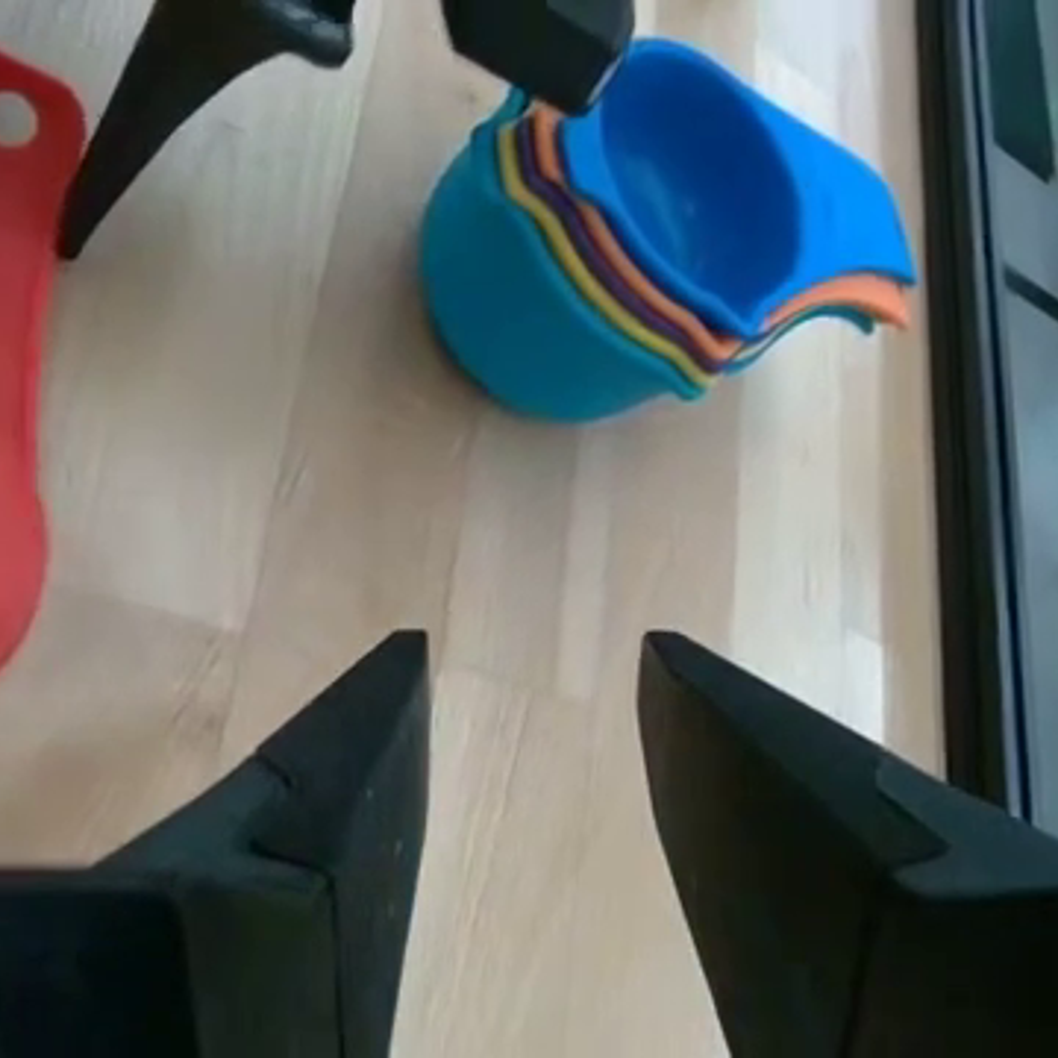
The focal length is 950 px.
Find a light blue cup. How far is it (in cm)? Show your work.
Location: (548, 357)
Edges: (450, 167), (600, 416)
Size in the image = √((600 - 450)² + (416 - 167)²) = 291 px
Physical size ≈ 6.9 cm
Depth = focal length × physical size / size in the image = 950 × 6.9 / 291 = 22.5 cm
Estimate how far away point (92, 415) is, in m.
0.193
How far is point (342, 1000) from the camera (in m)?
0.062
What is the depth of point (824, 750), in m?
0.077
